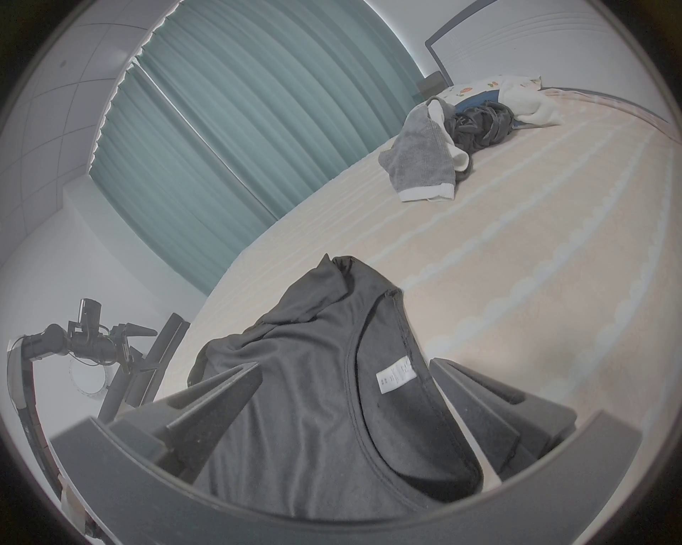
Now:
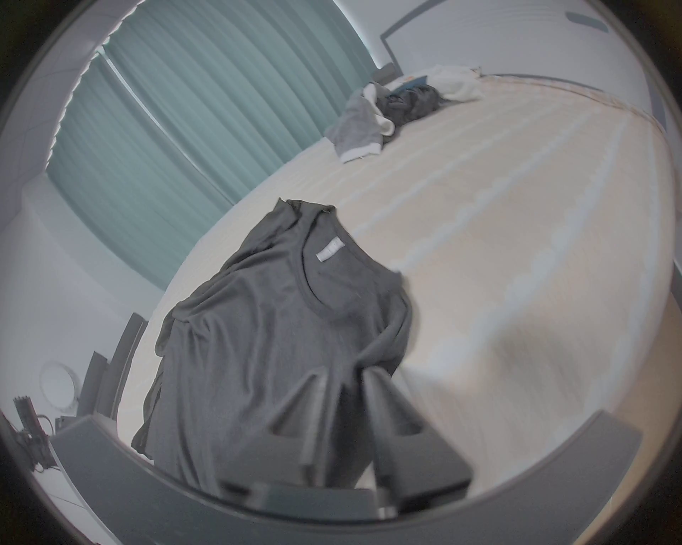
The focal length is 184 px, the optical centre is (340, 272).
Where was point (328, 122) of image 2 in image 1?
[375, 136]
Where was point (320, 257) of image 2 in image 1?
[381, 382]
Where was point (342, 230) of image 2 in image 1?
[413, 342]
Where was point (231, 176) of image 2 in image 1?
[275, 189]
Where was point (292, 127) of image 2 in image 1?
[336, 140]
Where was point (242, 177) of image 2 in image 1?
[284, 189]
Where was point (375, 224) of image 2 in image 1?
[461, 351]
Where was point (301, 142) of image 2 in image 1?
[346, 157]
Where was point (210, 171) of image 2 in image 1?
[253, 183]
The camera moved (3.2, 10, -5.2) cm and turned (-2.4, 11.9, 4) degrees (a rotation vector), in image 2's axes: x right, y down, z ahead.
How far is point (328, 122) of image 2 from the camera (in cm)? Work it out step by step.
Match in image 1: (375, 136)
Lens distortion: too large to triangulate
Depth ≈ 124.3 cm
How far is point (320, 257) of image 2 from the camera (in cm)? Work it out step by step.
Match in image 1: (381, 382)
Lens distortion: too large to triangulate
Depth ≈ 20.4 cm
